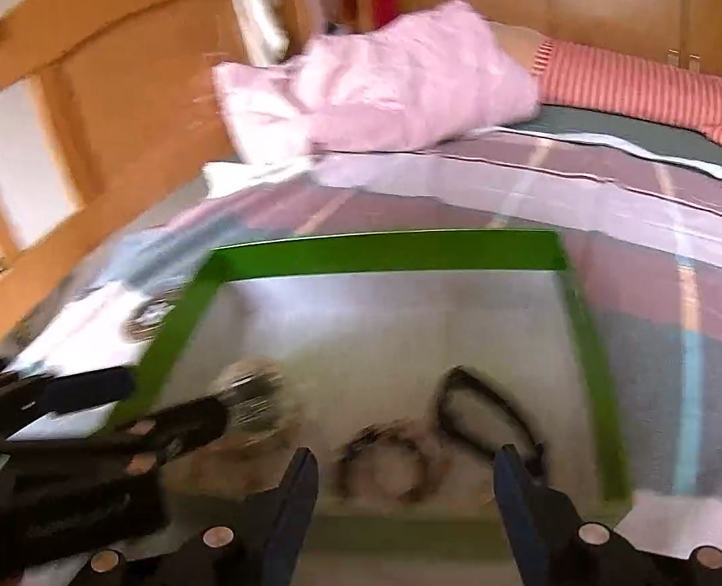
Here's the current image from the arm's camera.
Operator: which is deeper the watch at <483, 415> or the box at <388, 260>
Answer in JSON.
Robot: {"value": "box"}
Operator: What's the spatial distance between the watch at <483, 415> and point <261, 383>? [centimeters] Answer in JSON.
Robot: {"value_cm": 14.5}
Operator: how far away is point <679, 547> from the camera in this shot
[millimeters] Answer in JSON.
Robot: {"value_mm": 141}
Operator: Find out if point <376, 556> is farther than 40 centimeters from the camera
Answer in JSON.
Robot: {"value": false}
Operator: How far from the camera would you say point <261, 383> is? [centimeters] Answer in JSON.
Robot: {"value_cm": 26.4}
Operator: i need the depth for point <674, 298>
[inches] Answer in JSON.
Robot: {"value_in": 11.4}
